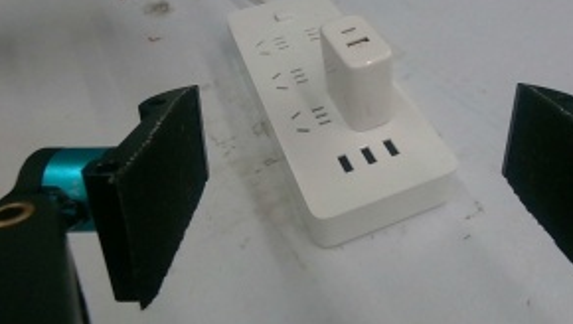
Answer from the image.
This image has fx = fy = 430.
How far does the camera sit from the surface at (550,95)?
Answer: About 9.4 cm from the camera.
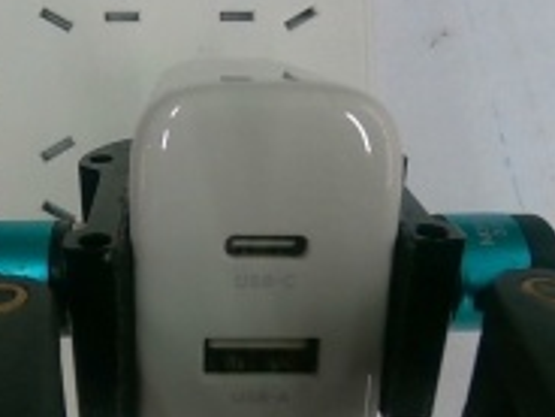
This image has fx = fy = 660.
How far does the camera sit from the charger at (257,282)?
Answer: About 9.2 cm from the camera.
